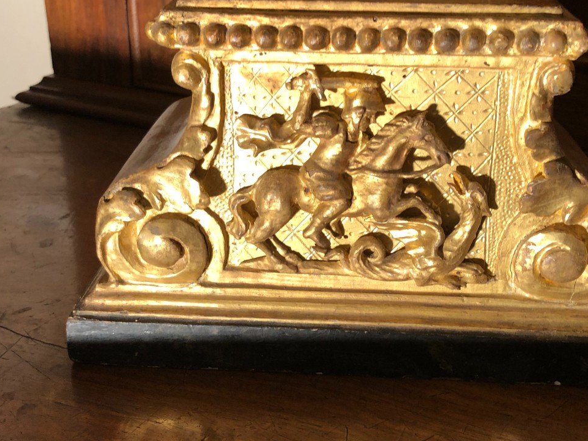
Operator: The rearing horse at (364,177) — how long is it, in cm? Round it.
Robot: 11cm
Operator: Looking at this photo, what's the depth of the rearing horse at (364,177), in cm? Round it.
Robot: 59cm
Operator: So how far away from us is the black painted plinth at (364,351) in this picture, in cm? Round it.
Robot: 61cm
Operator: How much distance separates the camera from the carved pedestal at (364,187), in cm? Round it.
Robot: 59cm
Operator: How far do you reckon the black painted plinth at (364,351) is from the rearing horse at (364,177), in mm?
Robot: 88mm
